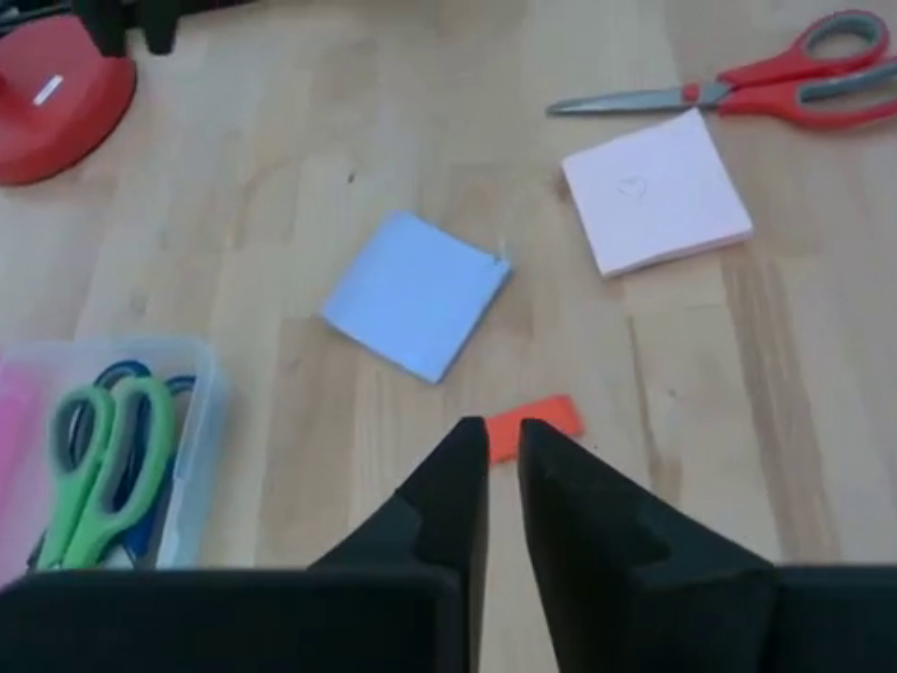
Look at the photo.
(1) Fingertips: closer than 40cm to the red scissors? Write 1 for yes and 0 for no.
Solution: 1
